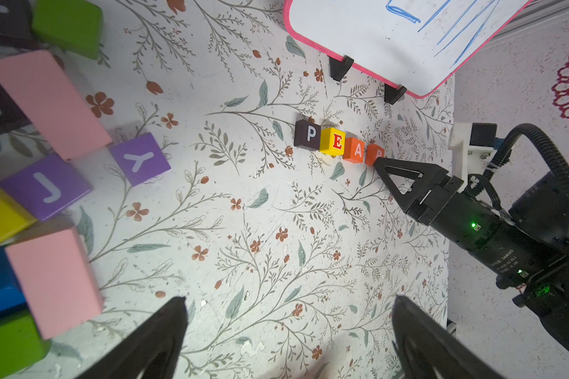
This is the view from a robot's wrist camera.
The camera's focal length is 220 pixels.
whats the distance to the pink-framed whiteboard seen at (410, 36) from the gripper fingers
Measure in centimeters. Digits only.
34.2

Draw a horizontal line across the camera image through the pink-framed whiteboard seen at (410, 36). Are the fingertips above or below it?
below

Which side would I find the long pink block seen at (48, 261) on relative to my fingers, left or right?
left

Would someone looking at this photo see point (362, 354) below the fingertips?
yes

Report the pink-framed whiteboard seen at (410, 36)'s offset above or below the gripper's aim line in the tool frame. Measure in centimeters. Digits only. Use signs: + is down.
-12.3

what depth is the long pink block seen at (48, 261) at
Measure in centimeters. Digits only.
13.7

